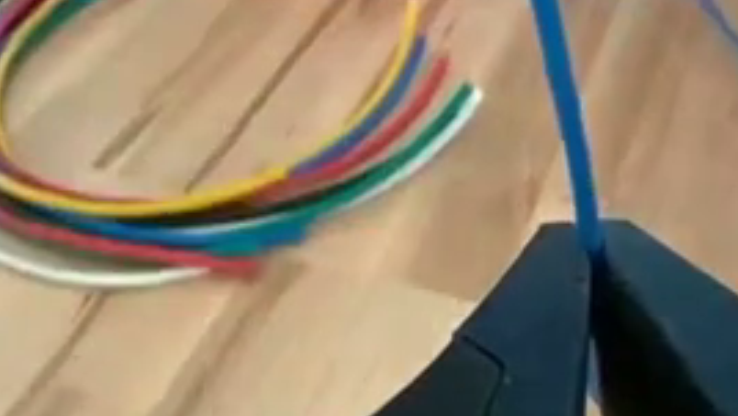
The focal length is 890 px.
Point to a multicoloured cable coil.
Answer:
[188,95]

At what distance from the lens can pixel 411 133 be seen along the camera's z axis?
0.37 meters

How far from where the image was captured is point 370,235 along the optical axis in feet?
1.13

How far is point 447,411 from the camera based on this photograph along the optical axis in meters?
0.06

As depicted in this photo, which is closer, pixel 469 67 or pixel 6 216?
pixel 6 216

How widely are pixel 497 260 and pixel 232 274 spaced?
0.318 feet

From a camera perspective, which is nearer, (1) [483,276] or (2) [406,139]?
(1) [483,276]

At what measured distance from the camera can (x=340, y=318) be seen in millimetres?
321

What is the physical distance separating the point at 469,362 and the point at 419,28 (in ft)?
1.19

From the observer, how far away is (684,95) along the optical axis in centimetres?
37.1

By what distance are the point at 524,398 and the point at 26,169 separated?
35.6 centimetres

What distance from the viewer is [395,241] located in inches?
13.41

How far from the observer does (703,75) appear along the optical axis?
377 millimetres

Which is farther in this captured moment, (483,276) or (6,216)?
(6,216)

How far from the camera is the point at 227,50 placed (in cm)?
42.6

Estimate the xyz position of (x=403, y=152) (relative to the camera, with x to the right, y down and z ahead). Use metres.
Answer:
(0.015, -0.022, 0.359)

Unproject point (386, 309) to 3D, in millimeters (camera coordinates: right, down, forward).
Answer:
(7, 35, 321)

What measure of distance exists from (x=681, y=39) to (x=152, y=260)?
0.813 feet
